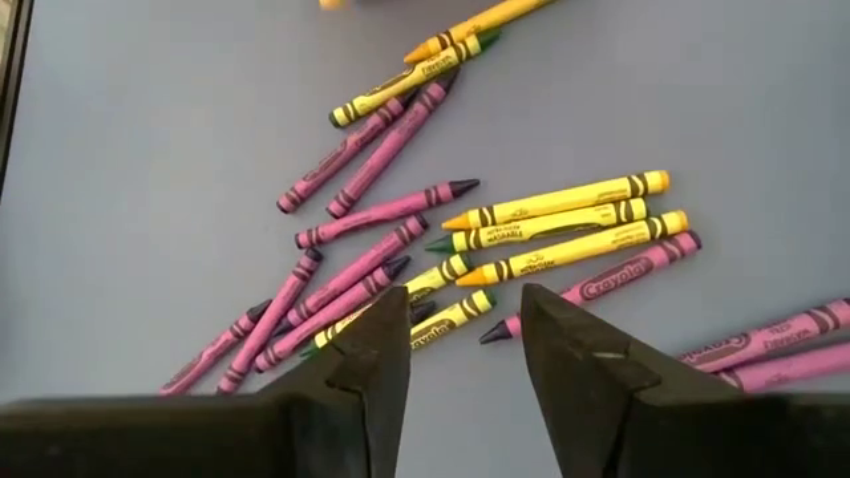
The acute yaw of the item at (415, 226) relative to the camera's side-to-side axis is 34°.
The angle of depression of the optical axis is 71°.
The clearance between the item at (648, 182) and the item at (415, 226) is 9mm.
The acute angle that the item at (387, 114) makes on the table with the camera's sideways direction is 37°.
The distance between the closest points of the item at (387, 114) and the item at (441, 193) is 13mm.
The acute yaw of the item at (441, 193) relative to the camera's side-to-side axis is 15°.
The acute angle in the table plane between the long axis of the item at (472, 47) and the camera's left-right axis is 22°.
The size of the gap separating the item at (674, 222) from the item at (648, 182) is 9mm.
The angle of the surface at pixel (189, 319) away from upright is 90°.
